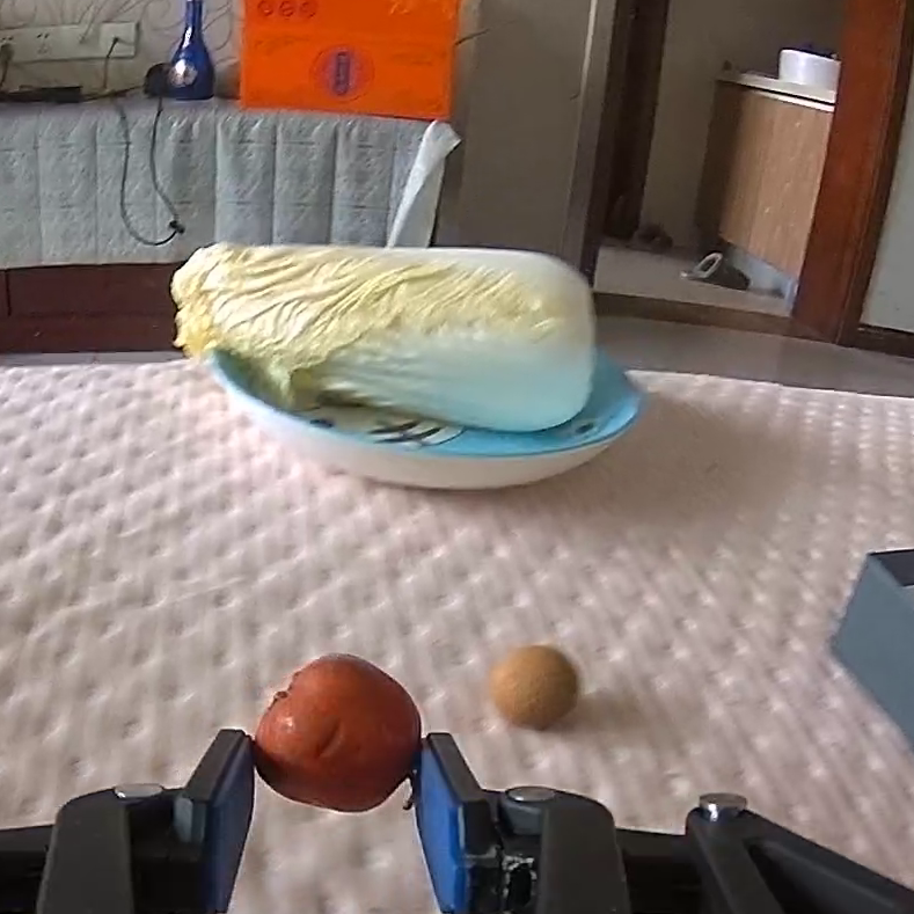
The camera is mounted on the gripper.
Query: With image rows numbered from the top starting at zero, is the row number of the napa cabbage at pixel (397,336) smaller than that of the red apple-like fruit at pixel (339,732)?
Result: yes
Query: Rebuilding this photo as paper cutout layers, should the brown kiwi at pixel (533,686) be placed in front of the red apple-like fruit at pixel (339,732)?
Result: no
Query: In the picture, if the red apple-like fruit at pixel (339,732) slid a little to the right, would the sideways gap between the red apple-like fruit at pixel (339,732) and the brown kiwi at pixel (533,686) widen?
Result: no
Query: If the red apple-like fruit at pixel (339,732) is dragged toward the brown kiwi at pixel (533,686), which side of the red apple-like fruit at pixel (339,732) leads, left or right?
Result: right
